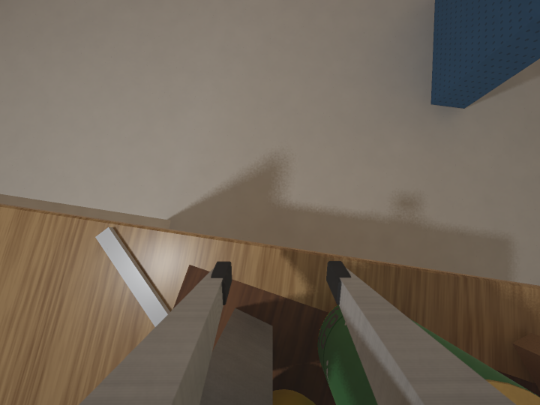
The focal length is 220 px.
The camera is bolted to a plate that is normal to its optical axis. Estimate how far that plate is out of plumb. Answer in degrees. 81 deg
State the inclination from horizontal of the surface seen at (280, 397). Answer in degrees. 85 deg
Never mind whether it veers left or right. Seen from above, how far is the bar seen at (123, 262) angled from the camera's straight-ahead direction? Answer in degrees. 35 deg
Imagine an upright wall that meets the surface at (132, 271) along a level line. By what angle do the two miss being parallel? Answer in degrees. 89 deg
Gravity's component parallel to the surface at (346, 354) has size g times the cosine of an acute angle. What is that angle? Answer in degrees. 0 deg
